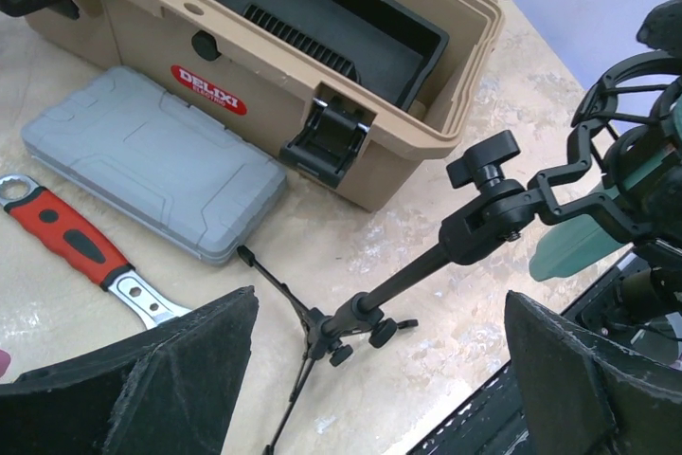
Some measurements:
**Question:** Verify: width of the grey case at (130, 142) > 20 cm? (Y/N)
**Answer:** N.

**Question:** How far is the tan toolbox at (247, 99) from where the picture was taken? Measure in centimeters. Roughly is fine. Tell me briefly.
**Answer:** The depth is 38 cm.

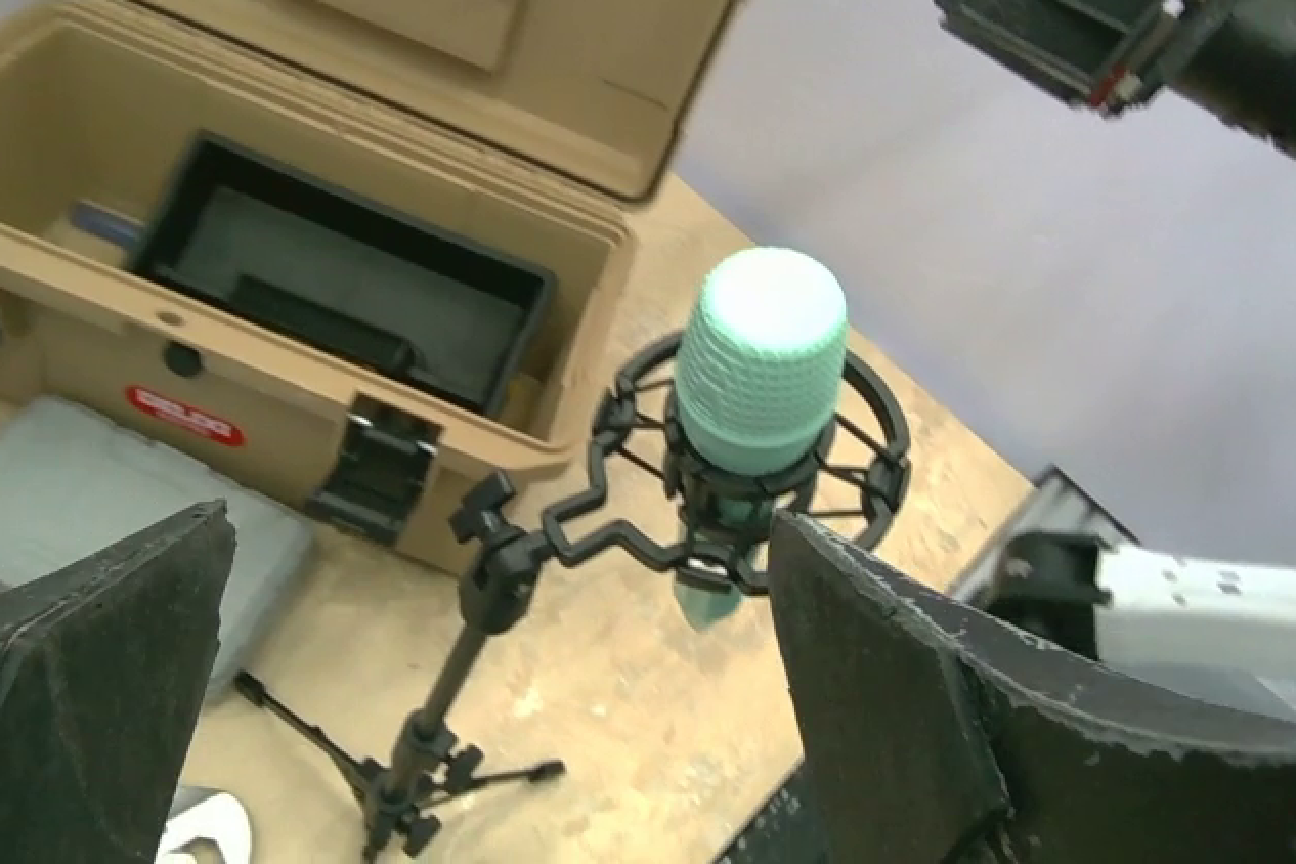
**Question:** Verify: width of the microphone at (760, 357) > 3 cm? (Y/N)
**Answer:** Y.

**Question:** How far is the tripod at (398, 791) from where the picture was taken? Measure in centimeters. Roughly is fine. Tell me briefly.
**Answer:** The depth is 41 cm.

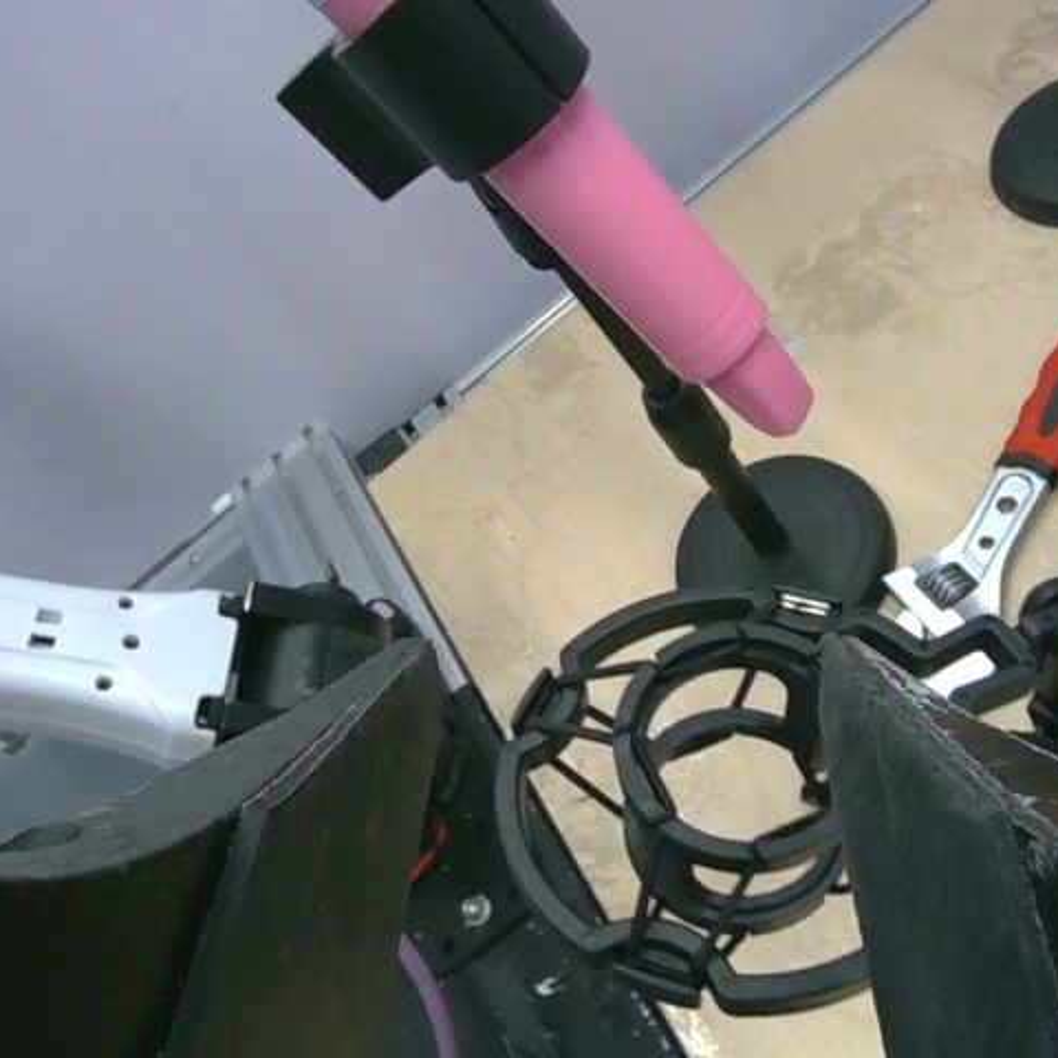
**Question:** Verify: width of the pink microphone at (576, 181) > 1.9 cm? (Y/N)
**Answer:** Y.

**Question:** How far is the pink microphone at (576, 181) from where the picture was taken? Measure in centimeters. Roughly is fine. Tell me briefly.
**Answer:** The depth is 23 cm.

